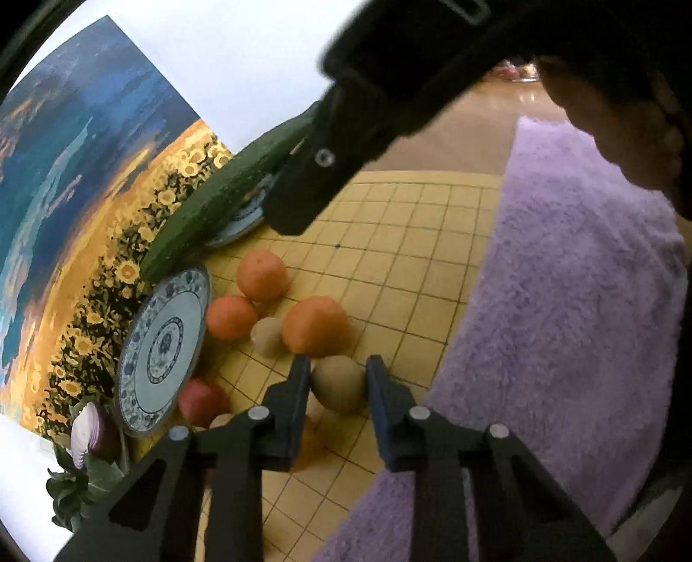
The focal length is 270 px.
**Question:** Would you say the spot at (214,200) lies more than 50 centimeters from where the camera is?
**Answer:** no

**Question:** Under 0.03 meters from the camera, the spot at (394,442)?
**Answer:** no

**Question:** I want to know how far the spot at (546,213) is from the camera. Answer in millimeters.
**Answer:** approximately 119 millimeters

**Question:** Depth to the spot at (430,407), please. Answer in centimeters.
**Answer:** approximately 10.3 centimeters

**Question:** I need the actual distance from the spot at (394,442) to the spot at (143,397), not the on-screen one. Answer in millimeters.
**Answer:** approximately 236 millimeters

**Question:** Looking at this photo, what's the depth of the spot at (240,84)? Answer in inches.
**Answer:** approximately 10.4 inches

